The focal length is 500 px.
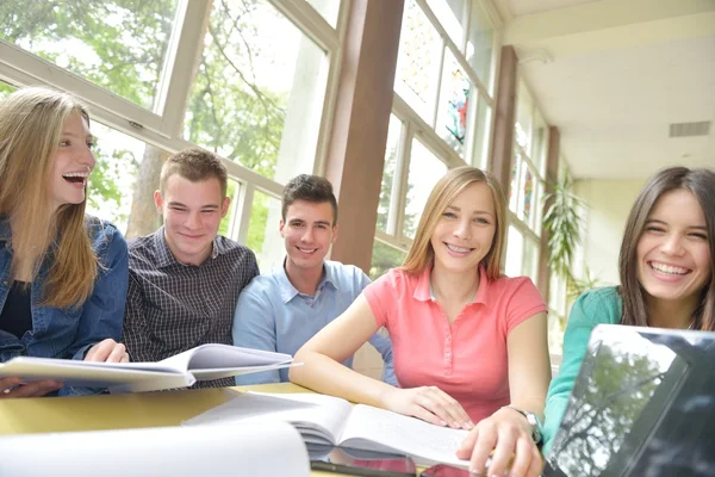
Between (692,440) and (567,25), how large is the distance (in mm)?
5896

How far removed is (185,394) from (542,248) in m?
7.78

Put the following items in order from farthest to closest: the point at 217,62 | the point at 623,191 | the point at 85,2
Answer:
1. the point at 623,191
2. the point at 217,62
3. the point at 85,2

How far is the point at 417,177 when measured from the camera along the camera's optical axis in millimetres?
4344

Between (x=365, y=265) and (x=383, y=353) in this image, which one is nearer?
(x=383, y=353)

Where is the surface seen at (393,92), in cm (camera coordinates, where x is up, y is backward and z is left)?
(103, -355, -26)

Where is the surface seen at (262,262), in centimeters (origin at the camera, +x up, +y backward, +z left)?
(-14, -282, 53)

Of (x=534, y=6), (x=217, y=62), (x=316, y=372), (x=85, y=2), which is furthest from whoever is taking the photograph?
(x=534, y=6)

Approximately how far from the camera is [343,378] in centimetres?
104

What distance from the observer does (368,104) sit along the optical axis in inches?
126

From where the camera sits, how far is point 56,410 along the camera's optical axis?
2.15 feet

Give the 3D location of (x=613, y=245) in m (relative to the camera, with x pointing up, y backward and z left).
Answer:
(-0.13, -9.61, -4.88)

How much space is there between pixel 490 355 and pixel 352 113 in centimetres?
214

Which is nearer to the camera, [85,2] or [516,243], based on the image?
[85,2]

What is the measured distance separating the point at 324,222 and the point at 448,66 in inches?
134

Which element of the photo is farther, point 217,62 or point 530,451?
point 217,62

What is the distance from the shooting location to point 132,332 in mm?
1420

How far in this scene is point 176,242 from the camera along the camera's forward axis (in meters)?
1.52

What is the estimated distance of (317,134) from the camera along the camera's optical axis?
3031 millimetres

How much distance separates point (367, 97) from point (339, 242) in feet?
3.21

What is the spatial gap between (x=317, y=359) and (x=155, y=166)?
4.49 ft

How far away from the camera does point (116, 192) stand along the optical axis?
1961mm

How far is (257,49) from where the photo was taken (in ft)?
8.39
